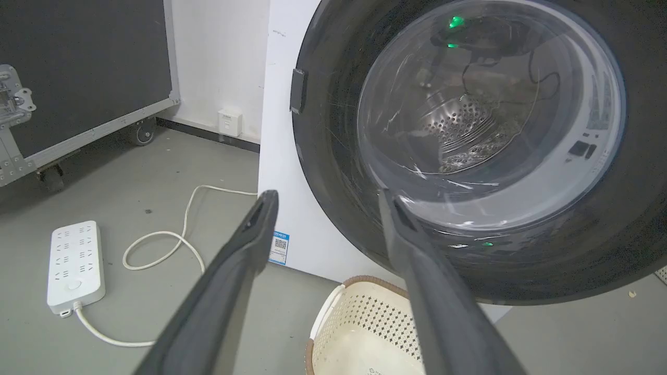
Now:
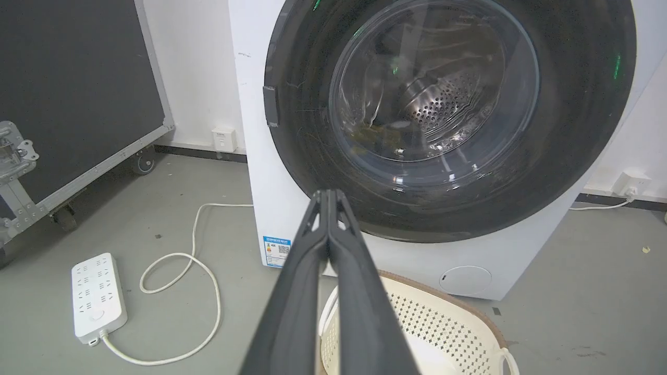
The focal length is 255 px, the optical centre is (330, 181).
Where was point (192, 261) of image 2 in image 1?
[180, 242]
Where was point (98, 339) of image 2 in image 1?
[70, 311]
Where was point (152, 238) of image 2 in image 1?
[141, 213]
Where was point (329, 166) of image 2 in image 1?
[346, 164]
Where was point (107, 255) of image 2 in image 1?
[92, 223]
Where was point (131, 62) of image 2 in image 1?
[147, 28]
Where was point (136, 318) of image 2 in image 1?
[115, 294]
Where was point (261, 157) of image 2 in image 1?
[275, 144]
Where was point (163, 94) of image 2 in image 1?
[174, 66]
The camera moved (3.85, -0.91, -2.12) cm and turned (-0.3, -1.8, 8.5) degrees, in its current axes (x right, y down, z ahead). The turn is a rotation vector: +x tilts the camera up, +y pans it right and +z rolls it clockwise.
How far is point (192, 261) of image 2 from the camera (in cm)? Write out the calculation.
Match in image 1: (180, 242)
Lens distortion: small
Without the rotation = (180, 242) rotated by (0.3, 1.8, -8.5) degrees = (201, 260)
Parallax in x = 201 − 192 = 9 px, too small to triangulate
Estimated depth ≈ 71.3 cm
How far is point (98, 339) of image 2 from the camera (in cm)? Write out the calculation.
Match in image 1: (70, 311)
Lens distortion: too large to triangulate
Estimated depth ≈ 52.5 cm
